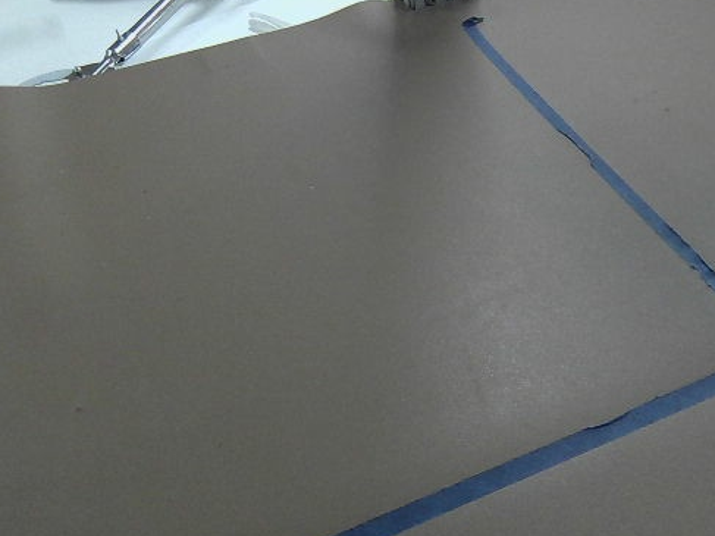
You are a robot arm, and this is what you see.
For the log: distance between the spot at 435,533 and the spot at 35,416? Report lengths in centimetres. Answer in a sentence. Going straight from the spot at 435,533 to the spot at 35,416 covers 19.8 cm.
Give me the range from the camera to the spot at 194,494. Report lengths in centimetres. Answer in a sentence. From where the picture was taken, the spot at 194,494 is about 30.0 cm away.
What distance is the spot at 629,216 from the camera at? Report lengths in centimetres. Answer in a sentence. In this image, the depth of the spot at 629,216 is roughly 39.1 cm.
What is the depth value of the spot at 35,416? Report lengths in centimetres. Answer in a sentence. The camera is separated from the spot at 35,416 by 33.4 cm.
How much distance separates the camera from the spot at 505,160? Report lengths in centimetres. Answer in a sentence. The spot at 505,160 lies at roughly 43.2 cm from the camera.
